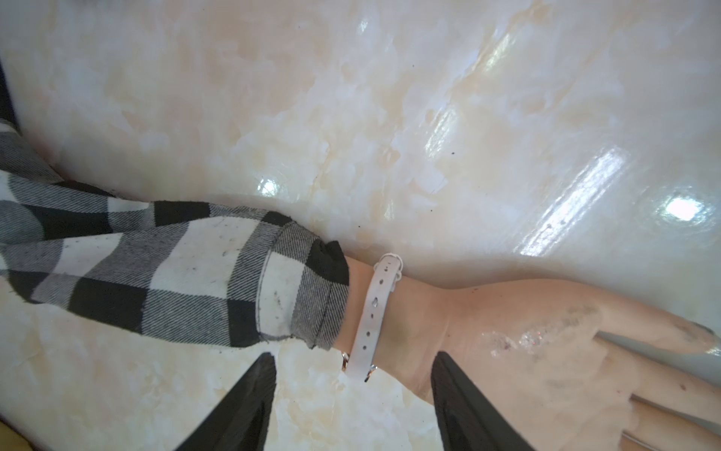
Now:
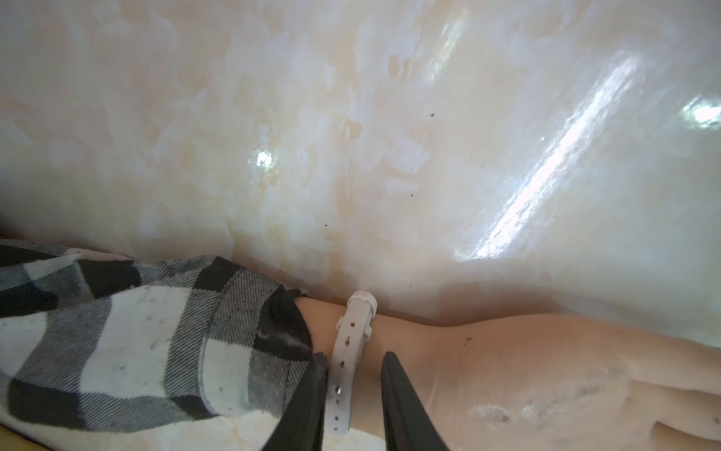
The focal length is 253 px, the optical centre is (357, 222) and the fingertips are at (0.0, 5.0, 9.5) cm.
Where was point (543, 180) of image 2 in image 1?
[530, 212]
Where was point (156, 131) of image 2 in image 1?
[238, 135]
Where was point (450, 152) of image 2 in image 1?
[464, 182]
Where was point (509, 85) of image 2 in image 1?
[508, 141]
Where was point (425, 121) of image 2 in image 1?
[447, 157]
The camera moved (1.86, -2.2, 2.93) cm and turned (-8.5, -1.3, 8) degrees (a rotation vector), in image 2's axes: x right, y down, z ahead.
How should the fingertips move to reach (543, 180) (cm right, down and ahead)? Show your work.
Match in image 1: (530, 212)
Lens distortion: small
Corrected for the turn = (530, 212) rotated by (8.5, 1.3, -8) degrees = (537, 148)
Shift in y = 148 - 180 = -32 px
Pixels from centre = 148 - 222 = -74 px
Depth = (focal length × move down - pixels from centre × move ahead) / shift = (253 × (-2.2) - (-74) × 2.93) / (-32) = (-556.6 - (-216.82)) / (-32) = -339.78 / (-32) = 10.6 cm
Right of the camera ≈ 7.8 cm
Down from the camera ≈ -1.6 cm
From the fingertips = (right, down, depth) - fingertips = (7.8, -1.6, 10.6) - (0.0, 5.0, 9.5) = (7.8, -6.6, 1.1) cm
Would the fingertips close on that exact spot? no
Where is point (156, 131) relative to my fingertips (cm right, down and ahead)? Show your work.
Match in image 1: (238, 135)
Lens distortion: small
Corrected for the turn = (238, 135) rotated by (8.5, 1.3, -8) degrees = (224, 110)
Shift in x = 224 - 156 = 68 px
Pixels from centre = 224 - 357 = -133 px
Depth = (focal length × move right - pixels from centre × move ahead) / shift = (253 × 1.86 - (-133) × 2.93) / 68 = (470.58 - (-389.69)) / 68 = 860.27 / 68 = 12.7 cm
Right of the camera ≈ -10.2 cm
Down from the camera ≈ -4.3 cm
From the fingertips = (right, down, depth) - fingertips = (-10.2, -4.3, 12.7) - (0.0, 5.0, 9.5) = (-10.2, -9.3, 3.2) cm
Would the fingertips close on that exact spot? no
